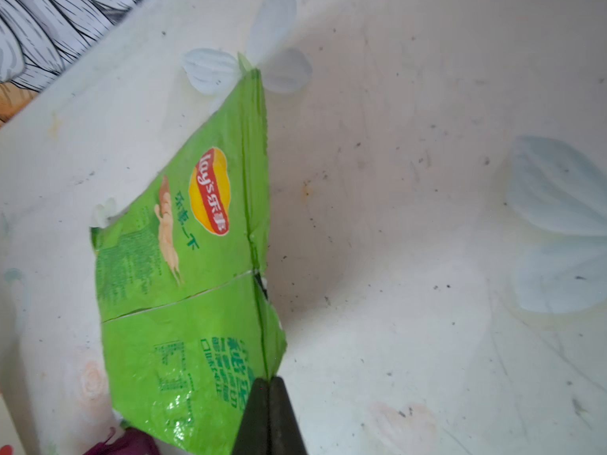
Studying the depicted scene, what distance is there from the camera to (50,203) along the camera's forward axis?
27.4 cm

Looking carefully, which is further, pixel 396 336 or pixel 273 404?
pixel 396 336

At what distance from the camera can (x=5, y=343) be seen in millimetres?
287

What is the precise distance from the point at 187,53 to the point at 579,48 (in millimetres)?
250

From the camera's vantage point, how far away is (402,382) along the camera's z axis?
0.162 metres

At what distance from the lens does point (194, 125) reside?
217 mm

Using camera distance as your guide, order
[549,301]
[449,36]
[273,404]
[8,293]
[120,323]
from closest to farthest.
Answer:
[273,404], [549,301], [449,36], [120,323], [8,293]

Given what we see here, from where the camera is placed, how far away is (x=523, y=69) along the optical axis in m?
0.159

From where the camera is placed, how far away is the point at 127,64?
0.247m

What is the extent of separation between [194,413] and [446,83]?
231 mm

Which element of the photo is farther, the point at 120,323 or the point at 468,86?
the point at 120,323

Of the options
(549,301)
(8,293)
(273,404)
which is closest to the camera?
(273,404)

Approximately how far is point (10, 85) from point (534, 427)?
57.4 centimetres

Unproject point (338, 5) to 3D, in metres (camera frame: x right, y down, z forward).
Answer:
(0.021, -0.138, 0.190)

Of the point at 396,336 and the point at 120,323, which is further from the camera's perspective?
the point at 120,323

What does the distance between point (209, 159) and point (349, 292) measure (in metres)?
0.114

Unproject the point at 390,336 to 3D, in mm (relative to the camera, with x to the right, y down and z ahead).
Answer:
(50, 62, 166)

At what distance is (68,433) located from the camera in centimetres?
24.1

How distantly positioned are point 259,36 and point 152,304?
0.206 m

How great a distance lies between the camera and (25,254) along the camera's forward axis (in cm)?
28.3

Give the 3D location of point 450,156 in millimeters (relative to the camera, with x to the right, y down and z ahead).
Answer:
(81, -37, 165)

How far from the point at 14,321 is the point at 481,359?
479 millimetres

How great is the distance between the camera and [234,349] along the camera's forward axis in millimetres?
124
